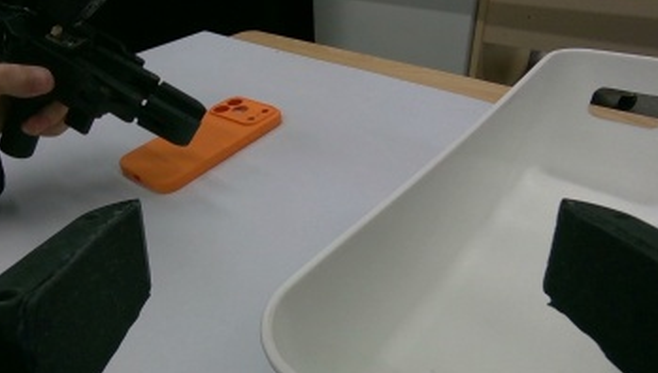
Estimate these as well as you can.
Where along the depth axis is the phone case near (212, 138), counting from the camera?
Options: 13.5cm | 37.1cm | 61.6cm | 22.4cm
37.1cm
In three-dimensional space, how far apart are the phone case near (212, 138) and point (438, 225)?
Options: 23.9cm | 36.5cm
23.9cm
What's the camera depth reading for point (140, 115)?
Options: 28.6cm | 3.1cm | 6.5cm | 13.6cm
28.6cm
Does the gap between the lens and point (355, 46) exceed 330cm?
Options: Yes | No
No
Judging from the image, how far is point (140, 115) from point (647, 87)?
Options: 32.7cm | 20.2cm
32.7cm
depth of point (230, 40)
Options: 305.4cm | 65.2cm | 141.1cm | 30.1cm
65.2cm
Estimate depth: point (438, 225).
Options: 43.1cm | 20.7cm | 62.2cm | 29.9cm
20.7cm
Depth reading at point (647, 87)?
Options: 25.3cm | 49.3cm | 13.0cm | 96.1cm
25.3cm
